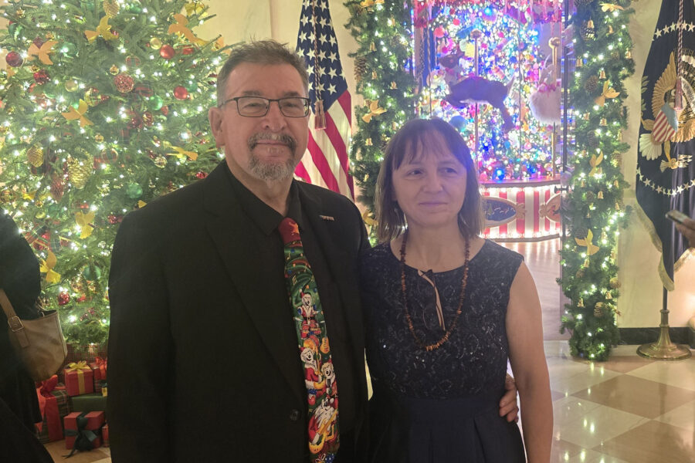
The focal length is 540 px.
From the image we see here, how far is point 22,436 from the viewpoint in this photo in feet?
4.19

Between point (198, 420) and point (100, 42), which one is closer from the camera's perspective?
point (198, 420)

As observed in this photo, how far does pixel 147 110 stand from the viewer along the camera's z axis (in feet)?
11.7

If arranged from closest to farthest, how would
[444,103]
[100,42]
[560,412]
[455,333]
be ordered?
[455,333] → [100,42] → [560,412] → [444,103]

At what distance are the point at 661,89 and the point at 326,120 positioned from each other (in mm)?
3067

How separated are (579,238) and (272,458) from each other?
14.5ft

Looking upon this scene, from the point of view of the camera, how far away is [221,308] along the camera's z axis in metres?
1.49

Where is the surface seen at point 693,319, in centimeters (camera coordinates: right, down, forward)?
(335, 85, 525)

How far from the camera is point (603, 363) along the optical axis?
5051 mm

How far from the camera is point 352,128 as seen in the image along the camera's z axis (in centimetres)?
588

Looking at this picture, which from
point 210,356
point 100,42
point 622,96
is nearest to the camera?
point 210,356

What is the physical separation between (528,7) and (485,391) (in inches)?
358

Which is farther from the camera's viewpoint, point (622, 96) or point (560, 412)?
point (622, 96)

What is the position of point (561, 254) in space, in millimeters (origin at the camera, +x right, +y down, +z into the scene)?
(2094, 223, 5305)

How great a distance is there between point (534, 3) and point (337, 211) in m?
8.73

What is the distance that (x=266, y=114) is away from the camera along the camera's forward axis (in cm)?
159

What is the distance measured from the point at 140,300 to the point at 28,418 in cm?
111

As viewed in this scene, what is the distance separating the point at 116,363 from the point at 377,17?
4662 millimetres

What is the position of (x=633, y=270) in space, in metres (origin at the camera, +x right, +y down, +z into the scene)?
(2.83, 0.39, 5.36)

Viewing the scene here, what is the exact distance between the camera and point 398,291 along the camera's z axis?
1820 mm

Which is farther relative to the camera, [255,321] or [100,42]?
[100,42]

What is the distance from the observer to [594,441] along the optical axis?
11.8ft

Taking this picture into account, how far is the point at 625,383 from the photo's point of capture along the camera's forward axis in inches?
179
